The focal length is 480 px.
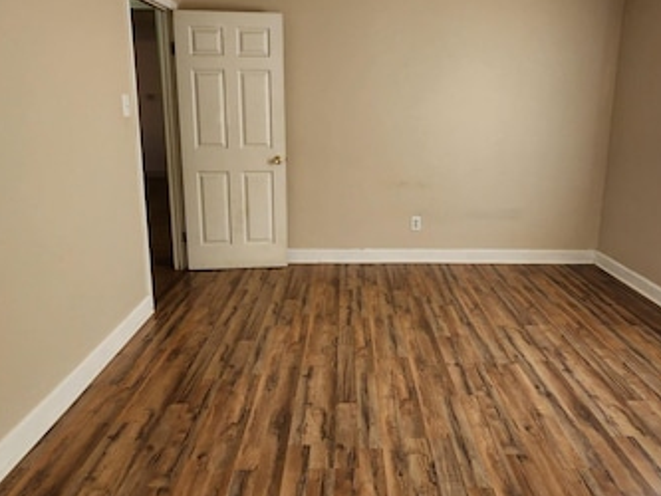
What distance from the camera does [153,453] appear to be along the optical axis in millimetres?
2018

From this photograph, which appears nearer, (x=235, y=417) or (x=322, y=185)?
(x=235, y=417)

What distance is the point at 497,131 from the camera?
401cm

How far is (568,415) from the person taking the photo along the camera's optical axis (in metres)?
2.23

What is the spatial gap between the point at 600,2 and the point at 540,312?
8.38 feet

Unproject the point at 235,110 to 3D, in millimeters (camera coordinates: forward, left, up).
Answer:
(3789, 758, 1119)

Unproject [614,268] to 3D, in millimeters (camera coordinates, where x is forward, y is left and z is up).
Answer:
(3960, -2353, -153)

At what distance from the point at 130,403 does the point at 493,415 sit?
1.69 m

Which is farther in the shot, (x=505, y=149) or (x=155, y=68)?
(x=155, y=68)

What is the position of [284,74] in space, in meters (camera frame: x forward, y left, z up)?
(3.88, 0.37, 1.45)

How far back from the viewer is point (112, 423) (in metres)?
2.21

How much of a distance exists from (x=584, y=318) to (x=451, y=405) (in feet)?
4.80

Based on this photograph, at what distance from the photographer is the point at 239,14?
11.8 feet

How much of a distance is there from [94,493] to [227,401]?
0.66m

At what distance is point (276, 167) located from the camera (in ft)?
13.0

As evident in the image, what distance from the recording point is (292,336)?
9.76 feet

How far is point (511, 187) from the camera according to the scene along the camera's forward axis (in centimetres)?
413

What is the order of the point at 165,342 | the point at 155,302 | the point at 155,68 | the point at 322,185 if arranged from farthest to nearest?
the point at 155,68 → the point at 322,185 → the point at 155,302 → the point at 165,342

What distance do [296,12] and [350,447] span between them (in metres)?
3.23

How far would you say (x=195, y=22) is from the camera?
358 centimetres

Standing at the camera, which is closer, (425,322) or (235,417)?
(235,417)

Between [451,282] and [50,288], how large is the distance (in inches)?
109

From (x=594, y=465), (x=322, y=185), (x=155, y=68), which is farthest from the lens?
(x=155, y=68)
